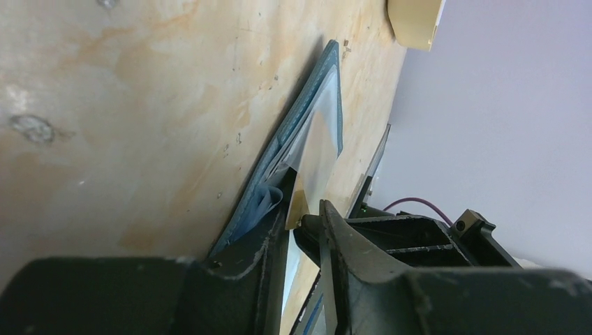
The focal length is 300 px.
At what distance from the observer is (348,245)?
0.090 metres

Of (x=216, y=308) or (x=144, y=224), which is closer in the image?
(x=216, y=308)

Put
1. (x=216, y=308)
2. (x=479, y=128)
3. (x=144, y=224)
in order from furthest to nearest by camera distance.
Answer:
1. (x=479, y=128)
2. (x=144, y=224)
3. (x=216, y=308)

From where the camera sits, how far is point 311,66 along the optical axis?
0.140 m

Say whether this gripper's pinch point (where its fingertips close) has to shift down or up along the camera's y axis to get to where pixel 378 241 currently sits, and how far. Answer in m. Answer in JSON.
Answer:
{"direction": "down", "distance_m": 0.022}

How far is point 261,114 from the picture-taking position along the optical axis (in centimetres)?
10.8

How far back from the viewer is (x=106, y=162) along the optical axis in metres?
0.057

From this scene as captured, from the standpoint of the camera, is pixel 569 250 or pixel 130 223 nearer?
pixel 130 223

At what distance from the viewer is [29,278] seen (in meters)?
0.032

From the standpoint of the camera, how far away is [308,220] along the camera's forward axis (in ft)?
0.506

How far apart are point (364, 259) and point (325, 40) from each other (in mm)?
110

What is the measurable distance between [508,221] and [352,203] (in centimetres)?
51.7

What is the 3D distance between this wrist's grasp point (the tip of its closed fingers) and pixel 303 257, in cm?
11.6

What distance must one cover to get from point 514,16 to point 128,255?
708 mm

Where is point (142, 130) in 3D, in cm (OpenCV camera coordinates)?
(-3.3, -0.8, 6.2)

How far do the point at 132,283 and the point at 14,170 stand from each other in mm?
29

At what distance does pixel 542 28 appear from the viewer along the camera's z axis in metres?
0.540

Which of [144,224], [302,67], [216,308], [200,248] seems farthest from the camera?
[302,67]

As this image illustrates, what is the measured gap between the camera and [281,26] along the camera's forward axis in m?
0.103

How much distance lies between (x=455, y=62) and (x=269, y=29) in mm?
645

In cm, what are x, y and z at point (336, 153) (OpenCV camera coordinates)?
(2.5, -1.0, 21.2)

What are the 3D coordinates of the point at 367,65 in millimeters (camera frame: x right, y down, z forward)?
(58, -89, 263)

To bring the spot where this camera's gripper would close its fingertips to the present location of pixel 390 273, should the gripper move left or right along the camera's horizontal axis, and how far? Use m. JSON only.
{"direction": "right", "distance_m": 0.019}

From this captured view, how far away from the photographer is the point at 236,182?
10.6 cm

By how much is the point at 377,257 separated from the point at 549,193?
2.661 feet

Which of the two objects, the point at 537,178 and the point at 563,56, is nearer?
the point at 563,56

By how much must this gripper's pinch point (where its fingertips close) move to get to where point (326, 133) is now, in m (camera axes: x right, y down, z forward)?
(0.014, -0.038, 0.019)
